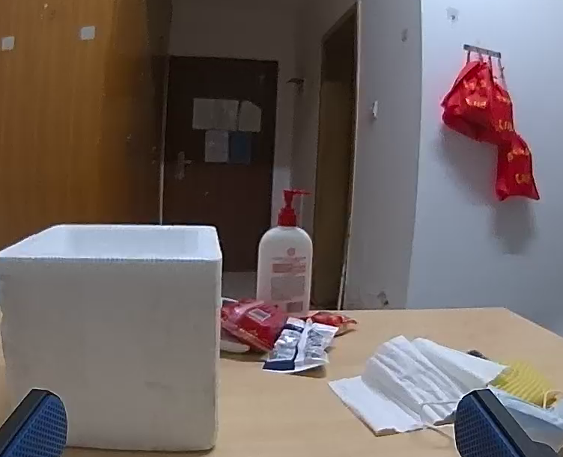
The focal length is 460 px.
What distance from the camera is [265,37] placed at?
4.22m

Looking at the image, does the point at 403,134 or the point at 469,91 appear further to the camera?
the point at 403,134

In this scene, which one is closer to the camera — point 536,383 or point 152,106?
point 536,383

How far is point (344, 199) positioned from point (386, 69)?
3.704ft

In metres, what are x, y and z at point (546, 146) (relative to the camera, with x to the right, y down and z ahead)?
(1.266, -0.409, 1.927)

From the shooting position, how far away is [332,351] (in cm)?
58.0

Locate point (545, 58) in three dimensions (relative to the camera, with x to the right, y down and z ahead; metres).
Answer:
(1.289, -0.845, 1.881)

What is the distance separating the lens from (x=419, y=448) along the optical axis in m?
0.35

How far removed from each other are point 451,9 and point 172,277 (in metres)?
1.96

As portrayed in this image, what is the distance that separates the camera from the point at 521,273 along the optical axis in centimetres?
197.8

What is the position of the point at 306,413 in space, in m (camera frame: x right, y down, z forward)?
(0.025, 0.176, 0.415)

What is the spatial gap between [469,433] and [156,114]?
3.69 meters

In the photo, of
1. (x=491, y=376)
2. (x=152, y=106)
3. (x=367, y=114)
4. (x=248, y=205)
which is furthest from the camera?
(x=248, y=205)

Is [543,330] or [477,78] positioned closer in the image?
[543,330]

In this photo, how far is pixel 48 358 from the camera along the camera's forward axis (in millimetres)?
306

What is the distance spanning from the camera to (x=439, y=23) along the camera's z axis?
1.77 metres

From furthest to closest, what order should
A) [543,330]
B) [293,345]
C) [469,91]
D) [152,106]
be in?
[152,106] > [469,91] > [543,330] > [293,345]

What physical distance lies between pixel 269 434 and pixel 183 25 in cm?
438.8

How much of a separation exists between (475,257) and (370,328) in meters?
1.44

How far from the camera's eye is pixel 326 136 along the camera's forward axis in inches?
129.42

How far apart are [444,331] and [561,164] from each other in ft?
5.81

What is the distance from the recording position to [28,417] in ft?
0.28

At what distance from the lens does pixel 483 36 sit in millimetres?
1813
